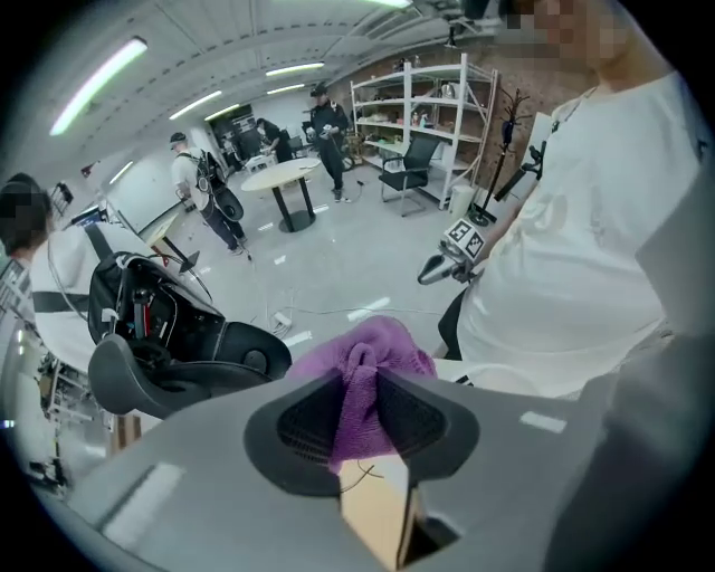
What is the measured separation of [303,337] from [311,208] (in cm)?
181.0

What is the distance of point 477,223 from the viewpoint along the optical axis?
2.005m

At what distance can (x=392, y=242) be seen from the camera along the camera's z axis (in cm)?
187.1

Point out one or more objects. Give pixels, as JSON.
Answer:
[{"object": "cloth", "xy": [365, 375]}]

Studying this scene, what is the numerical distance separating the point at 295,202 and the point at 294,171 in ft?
3.887

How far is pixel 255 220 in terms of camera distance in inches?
98.30

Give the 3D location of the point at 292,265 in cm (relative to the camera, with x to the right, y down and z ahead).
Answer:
(-70.6, -22.6, 178.0)

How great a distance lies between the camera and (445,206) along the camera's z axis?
2.287 metres

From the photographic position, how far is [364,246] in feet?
6.139

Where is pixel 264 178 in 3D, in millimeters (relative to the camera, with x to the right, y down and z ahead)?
(-1085, -1271, 1643)

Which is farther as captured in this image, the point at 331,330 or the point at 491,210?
the point at 491,210

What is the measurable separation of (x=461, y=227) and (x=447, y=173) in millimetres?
2181

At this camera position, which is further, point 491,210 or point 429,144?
point 491,210

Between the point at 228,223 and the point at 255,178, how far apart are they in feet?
2.353

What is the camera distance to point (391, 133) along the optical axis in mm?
2800

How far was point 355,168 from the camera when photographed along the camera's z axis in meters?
3.559

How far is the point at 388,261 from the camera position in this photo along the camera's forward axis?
1701mm

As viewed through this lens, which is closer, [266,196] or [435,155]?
[435,155]
